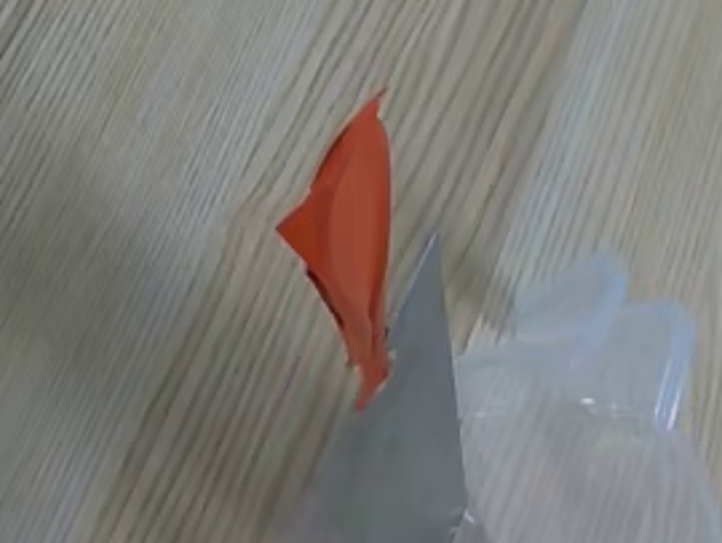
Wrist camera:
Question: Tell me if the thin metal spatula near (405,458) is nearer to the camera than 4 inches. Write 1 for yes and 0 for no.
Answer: 0

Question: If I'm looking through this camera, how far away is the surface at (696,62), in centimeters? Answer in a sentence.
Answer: Seen from the camera, the surface at (696,62) lies at a depth of 38.5 centimeters.

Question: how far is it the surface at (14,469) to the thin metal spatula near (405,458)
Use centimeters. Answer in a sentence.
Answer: The surface at (14,469) and the thin metal spatula near (405,458) are 10.6 centimeters apart.

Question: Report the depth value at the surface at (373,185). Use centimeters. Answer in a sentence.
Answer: The surface at (373,185) sits 11.8 centimeters from the camera.

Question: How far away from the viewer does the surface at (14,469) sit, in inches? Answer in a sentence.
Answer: The distance from the camera to the surface at (14,469) is 10.3 inches.

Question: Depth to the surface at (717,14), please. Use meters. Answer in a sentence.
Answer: The surface at (717,14) lies at roughly 0.397 meters from the camera.

